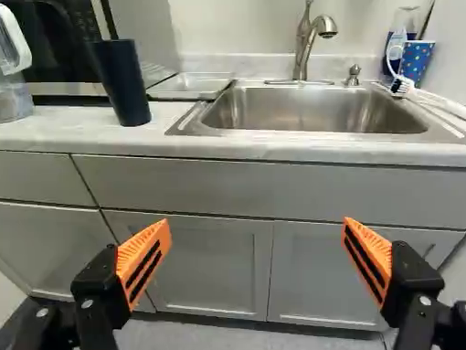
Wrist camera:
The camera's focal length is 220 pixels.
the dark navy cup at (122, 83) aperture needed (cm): 7.6
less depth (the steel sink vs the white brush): white brush
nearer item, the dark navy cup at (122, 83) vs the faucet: dark navy cup
